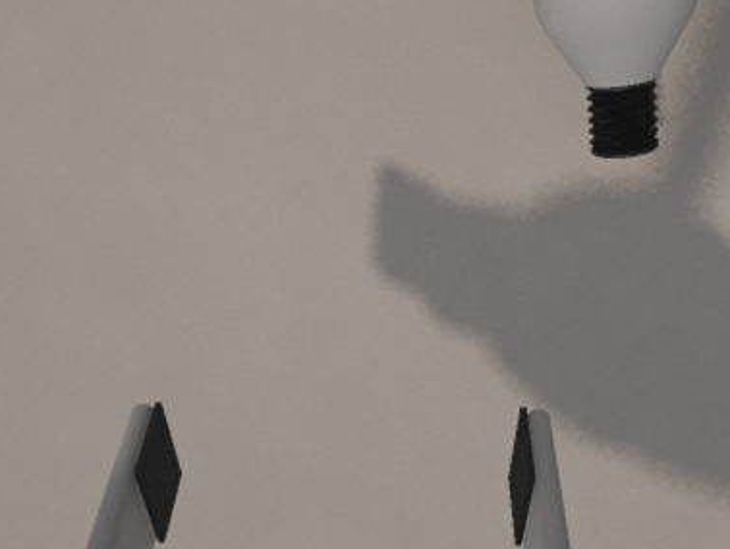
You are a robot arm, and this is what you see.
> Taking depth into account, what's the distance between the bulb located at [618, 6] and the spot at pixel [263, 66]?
About 11.5 centimeters.
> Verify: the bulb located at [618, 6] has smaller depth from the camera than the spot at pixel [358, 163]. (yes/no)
Yes.
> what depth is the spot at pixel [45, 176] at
About 29.9 centimeters.
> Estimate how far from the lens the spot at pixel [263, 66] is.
About 24.8 centimeters.
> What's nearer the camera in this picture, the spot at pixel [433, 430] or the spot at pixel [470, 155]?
The spot at pixel [470, 155].
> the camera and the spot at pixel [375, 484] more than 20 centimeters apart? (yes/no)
Yes.
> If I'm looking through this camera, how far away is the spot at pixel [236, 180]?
About 26.8 centimeters.
